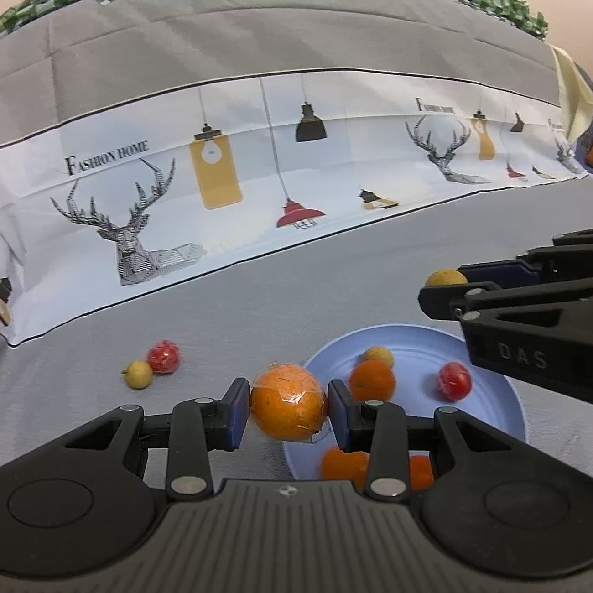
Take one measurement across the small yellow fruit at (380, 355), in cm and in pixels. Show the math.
Physical span ≈ 2.6 cm
Edges: (365, 351), (393, 359)
Apparent span = √((393 - 365)² + (359 - 351)²) = 29 px
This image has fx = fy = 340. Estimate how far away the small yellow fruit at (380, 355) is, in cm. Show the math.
Distance = focal length · physical span / apparent span = 340 · 2.6 / 29 = 30.5 cm
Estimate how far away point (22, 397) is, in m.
0.273
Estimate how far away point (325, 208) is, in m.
0.528
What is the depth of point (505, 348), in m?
0.093
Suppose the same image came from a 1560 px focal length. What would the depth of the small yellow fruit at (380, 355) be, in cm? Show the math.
Distance = focal length · physical span / apparent span = 1560 · 2.6 / 29 = 139.9 cm
